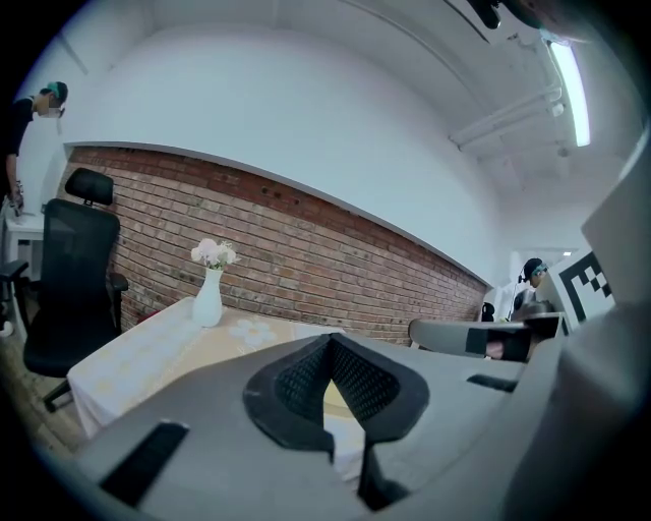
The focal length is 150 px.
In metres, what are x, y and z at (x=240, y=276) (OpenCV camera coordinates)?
(-0.483, 0.098, 0.796)

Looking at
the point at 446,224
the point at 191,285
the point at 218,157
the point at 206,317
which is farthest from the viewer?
the point at 446,224

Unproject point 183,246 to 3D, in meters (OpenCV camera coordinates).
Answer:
(-0.807, -0.068, 0.683)

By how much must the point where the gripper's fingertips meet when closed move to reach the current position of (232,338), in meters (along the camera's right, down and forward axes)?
(-0.327, 0.216, 0.329)

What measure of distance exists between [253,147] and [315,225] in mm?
559

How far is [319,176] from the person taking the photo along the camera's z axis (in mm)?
774

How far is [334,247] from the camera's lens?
3.164 feet

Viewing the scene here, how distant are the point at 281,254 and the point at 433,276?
1.375 metres

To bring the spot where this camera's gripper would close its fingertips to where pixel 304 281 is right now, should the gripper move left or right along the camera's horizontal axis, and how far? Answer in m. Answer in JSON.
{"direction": "left", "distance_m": 0.140}

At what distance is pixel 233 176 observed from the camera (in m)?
0.751

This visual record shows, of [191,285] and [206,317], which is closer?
[206,317]

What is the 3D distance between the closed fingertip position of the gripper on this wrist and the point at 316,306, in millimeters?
871

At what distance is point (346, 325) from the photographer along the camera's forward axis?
101.4cm

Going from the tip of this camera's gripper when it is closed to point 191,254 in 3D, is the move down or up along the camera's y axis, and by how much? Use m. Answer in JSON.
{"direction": "up", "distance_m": 0.066}

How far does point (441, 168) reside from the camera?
1124 millimetres

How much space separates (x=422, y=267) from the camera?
1.237 metres

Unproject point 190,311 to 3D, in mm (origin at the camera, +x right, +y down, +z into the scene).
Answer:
(-528, 206, 466)

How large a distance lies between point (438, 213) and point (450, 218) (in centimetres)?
19.2

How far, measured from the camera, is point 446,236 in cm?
114.7

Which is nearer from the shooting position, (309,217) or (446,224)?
(309,217)

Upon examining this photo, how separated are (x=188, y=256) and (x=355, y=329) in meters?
1.163

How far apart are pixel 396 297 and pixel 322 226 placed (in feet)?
2.628

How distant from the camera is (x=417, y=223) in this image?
3.339 feet

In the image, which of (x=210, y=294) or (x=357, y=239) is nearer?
(x=210, y=294)

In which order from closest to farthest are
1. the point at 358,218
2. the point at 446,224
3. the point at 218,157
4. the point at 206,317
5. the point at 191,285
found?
the point at 206,317 < the point at 218,157 < the point at 191,285 < the point at 358,218 < the point at 446,224

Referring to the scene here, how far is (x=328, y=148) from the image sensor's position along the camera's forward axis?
77.8cm

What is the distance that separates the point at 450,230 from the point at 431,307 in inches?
30.13
